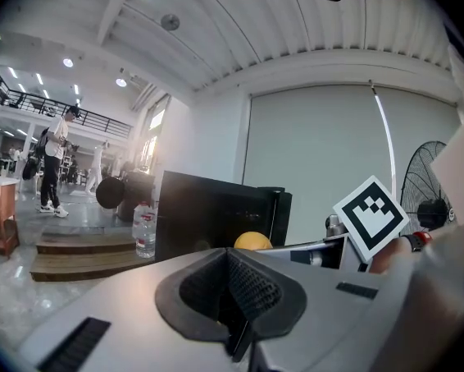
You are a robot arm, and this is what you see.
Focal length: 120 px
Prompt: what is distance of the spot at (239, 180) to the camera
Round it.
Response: 1.7 m

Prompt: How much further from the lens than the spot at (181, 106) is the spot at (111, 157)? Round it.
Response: 1.8 m

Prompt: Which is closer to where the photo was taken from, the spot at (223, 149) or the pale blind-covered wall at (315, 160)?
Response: The pale blind-covered wall at (315, 160)

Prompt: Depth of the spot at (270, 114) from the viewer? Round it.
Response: 1.6 m

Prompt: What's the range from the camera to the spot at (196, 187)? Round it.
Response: 0.3 m

